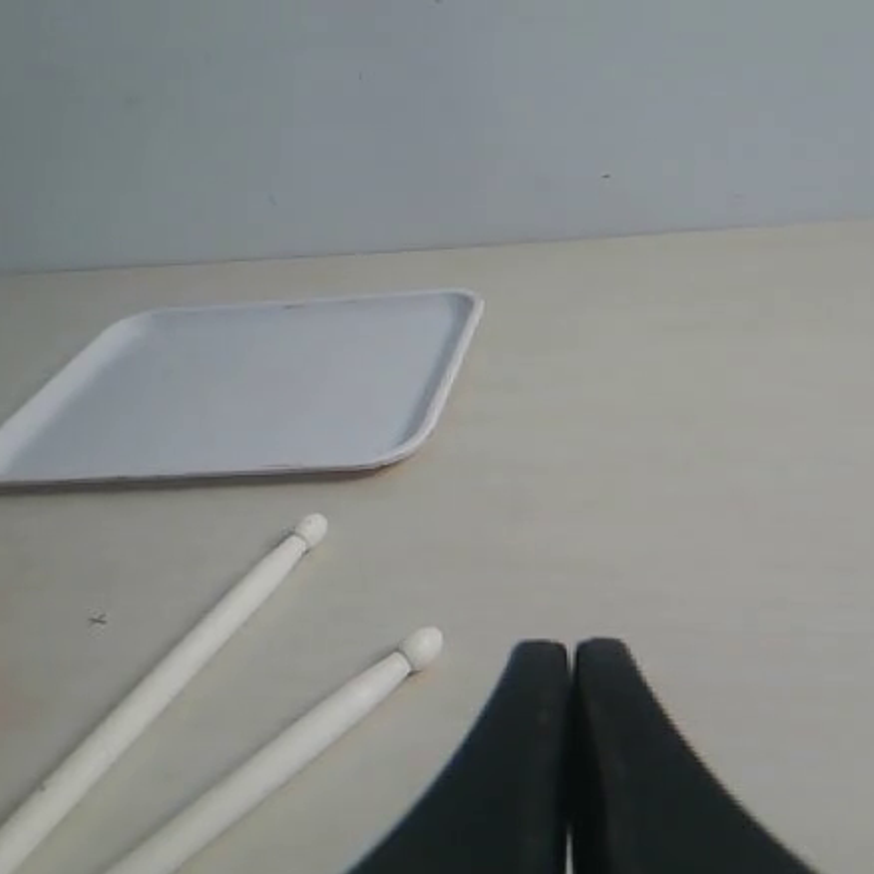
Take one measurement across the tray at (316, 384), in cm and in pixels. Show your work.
Physical size: about 26.5 cm
Edges: (24, 406), (454, 376)
Size in the image = sqrt((454 - 24)^2 + (406 - 376)^2) = 431 px
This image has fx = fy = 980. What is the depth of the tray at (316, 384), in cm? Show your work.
Distance = focal length * physical size / size in the image = 980 * 26.5 / 431 = 60.3 cm
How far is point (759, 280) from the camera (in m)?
0.612
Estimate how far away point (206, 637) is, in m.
0.408
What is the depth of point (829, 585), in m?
0.383
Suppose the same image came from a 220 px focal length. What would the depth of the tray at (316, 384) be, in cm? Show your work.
Distance = focal length * physical size / size in the image = 220 * 26.5 / 431 = 13.5 cm
